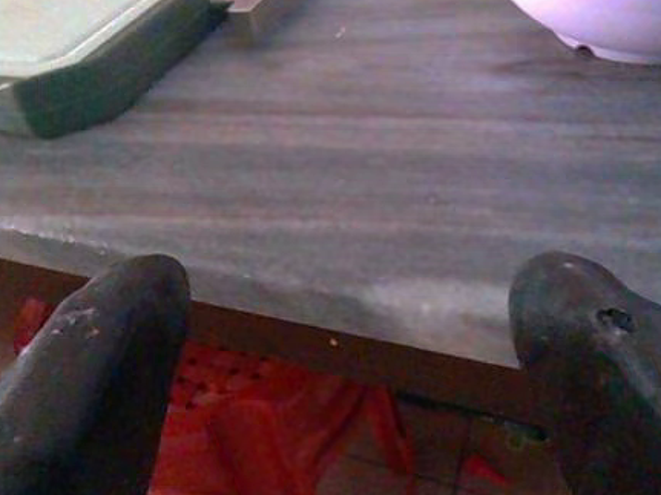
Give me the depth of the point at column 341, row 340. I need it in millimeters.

163

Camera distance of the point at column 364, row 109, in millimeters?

214

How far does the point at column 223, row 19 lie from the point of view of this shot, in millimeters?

287

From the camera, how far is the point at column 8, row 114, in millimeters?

217

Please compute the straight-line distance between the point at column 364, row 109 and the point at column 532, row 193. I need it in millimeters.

69

